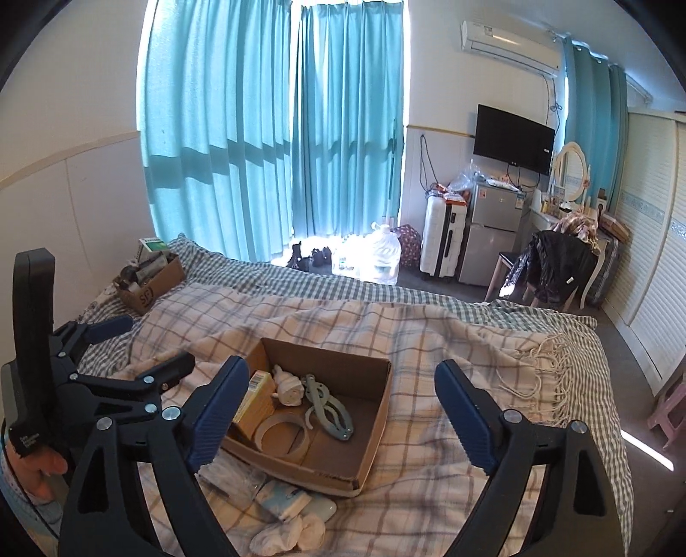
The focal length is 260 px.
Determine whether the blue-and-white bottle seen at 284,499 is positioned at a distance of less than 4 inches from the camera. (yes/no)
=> No.
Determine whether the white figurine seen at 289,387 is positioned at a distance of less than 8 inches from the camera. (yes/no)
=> No.
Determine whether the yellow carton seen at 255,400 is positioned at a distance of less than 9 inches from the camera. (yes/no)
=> No.
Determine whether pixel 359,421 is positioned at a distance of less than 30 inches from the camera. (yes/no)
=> Yes.
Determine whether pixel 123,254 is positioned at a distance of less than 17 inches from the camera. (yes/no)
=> No.
